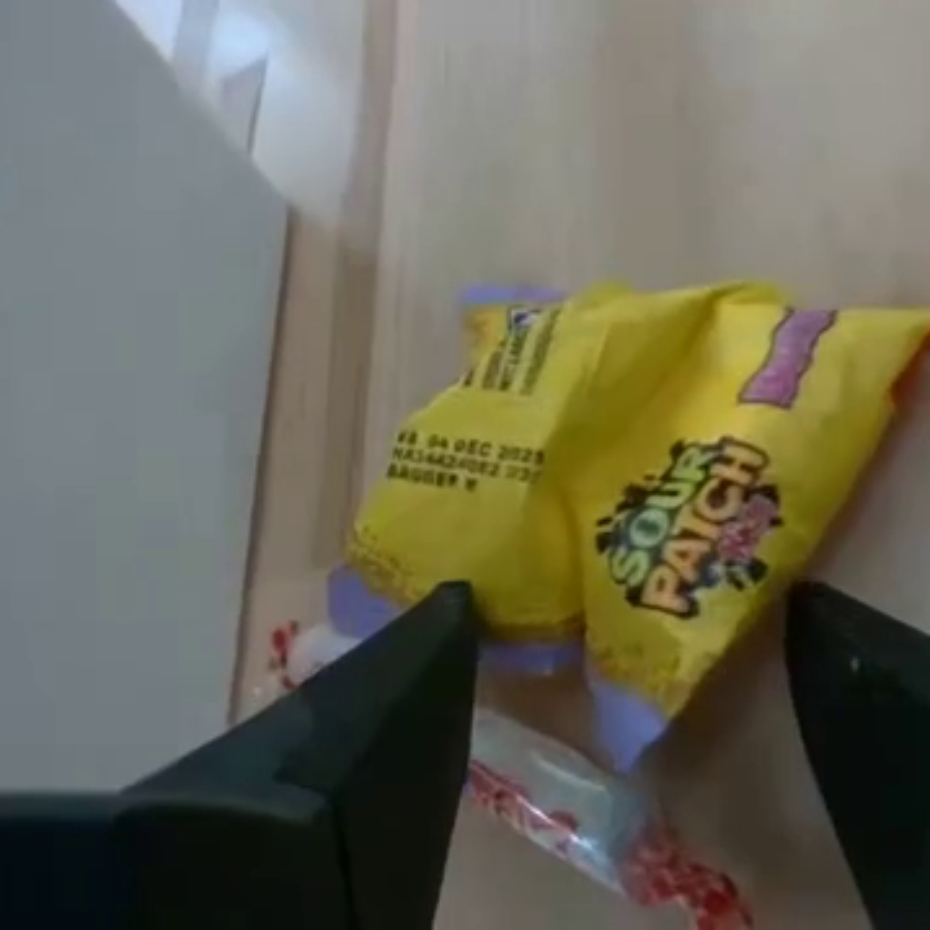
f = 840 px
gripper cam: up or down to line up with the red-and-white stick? down
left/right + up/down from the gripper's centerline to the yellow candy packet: left by 0.1 cm, up by 1.7 cm
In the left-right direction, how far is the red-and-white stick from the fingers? left by 0.8 cm
